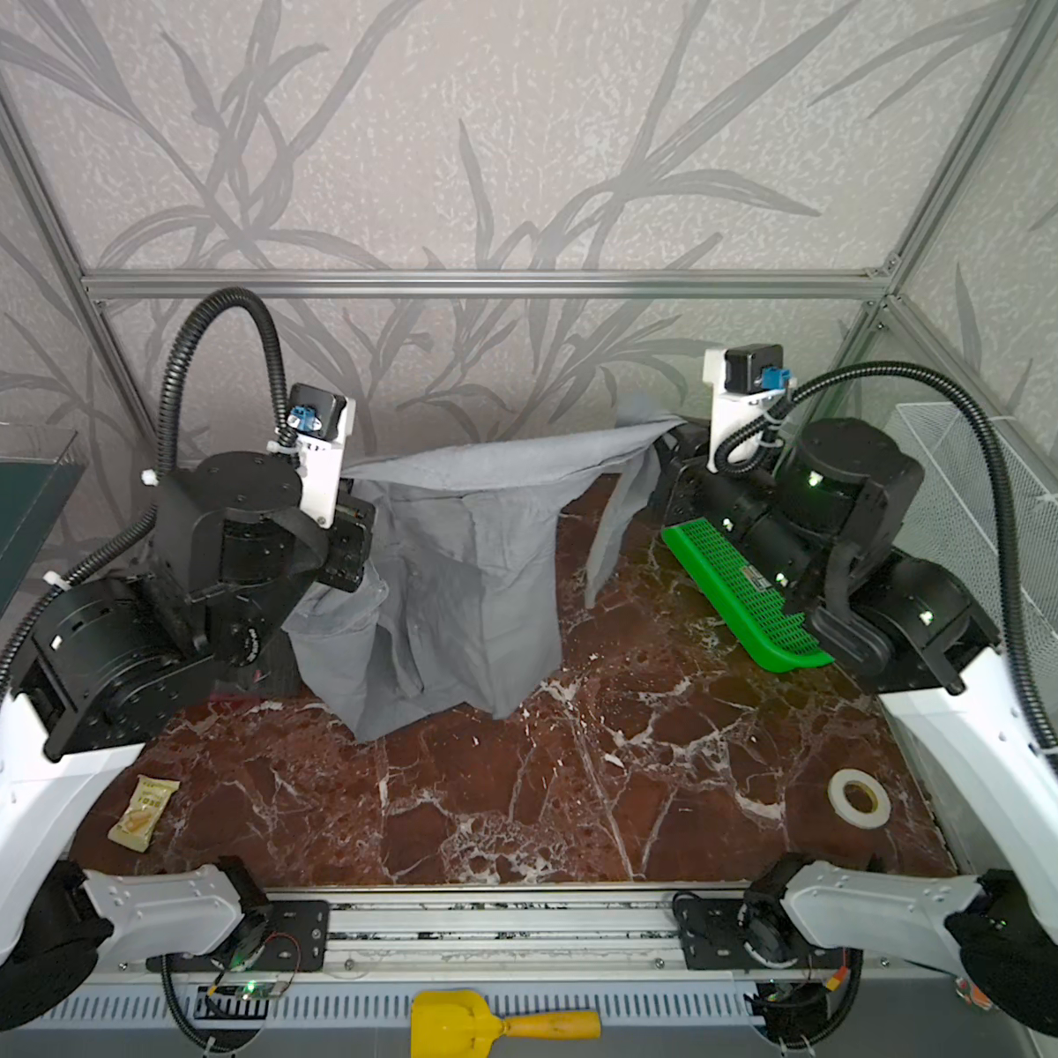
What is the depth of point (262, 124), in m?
0.82
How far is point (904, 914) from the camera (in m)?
0.52
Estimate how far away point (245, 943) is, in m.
0.66
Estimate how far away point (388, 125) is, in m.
0.83
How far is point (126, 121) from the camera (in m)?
0.82
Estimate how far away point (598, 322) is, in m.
1.06
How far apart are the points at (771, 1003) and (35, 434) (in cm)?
118.2
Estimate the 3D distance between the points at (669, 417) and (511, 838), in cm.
57.3
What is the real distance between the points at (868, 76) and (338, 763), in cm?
110.3
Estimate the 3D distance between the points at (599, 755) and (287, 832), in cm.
42.8
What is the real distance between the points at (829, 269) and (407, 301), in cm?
64.1
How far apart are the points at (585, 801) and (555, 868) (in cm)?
9.3
